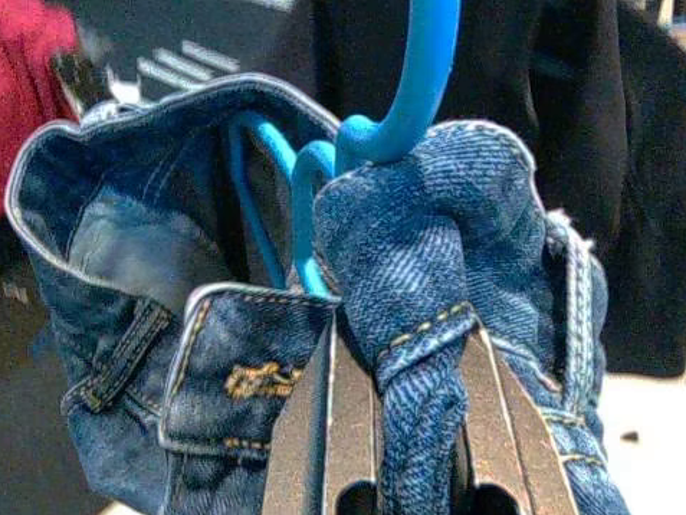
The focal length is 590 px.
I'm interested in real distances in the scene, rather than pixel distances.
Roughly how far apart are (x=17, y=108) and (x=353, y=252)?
122.8cm

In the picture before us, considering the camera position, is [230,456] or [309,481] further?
[230,456]

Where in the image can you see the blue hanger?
(420, 29)

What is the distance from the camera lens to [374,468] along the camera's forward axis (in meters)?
0.069

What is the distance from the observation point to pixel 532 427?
7.4 cm

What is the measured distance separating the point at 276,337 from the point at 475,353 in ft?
0.171

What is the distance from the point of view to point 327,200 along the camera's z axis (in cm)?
9.3

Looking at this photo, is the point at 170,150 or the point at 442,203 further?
the point at 170,150

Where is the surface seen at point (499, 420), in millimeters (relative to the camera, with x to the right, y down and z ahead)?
(20, 20, 74)

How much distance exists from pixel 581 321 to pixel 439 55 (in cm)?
6.2

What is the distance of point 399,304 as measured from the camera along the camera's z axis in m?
0.082

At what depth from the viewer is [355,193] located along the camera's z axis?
3.52 inches

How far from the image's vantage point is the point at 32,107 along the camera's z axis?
1.126m

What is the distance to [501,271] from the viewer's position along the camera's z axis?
0.344 ft

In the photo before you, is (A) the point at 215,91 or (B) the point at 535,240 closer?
(B) the point at 535,240

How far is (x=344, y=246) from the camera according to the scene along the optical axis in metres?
0.090

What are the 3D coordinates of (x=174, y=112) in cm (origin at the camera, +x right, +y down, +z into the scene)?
(-5.9, -5.1, 20.5)
